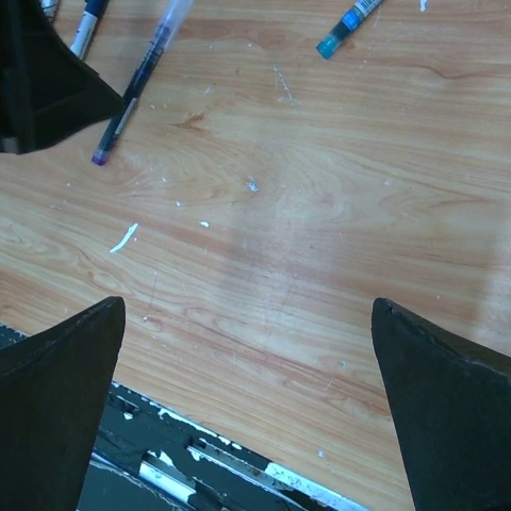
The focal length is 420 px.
Turning the picture a quarter turn clockwise, is the blue pen seen at <88, 20> then above or below the teal pen seen at <330, 43>? Answer: Above
Suppose the teal pen seen at <330, 43> is slid to the left in the camera's view while the gripper stays still. Relative to the gripper, is the teal pen seen at <330, 43> moving toward it or away from it? Answer: Toward it
If objects were handed over in order from the top of the image to the bottom, which of the teal pen seen at <330, 43> or the small white scrap seen at <131, 229> would be handed over first? Answer: The teal pen
